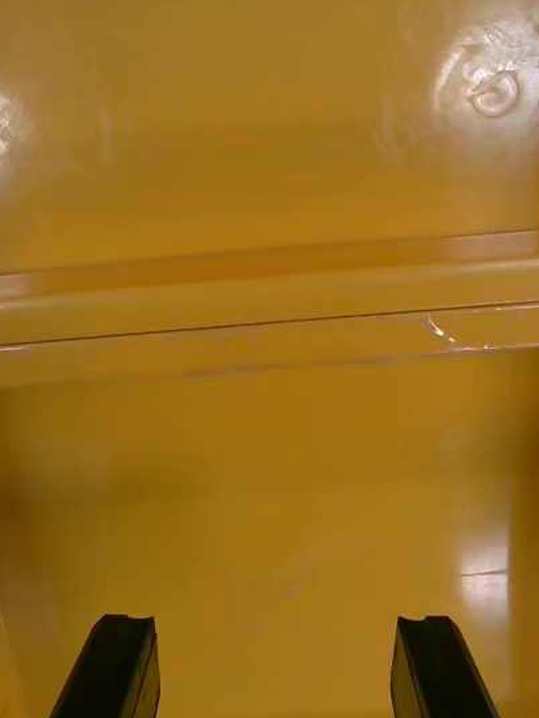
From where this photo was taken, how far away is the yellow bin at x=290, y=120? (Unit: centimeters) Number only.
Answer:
22.1
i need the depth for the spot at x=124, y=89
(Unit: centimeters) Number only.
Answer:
21.8
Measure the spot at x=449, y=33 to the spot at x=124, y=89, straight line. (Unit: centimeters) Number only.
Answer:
13.2
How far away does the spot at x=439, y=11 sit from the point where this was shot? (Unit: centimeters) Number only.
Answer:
21.0
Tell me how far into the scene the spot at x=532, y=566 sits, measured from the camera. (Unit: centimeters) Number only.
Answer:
27.6
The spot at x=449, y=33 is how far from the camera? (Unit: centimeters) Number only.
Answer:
21.2
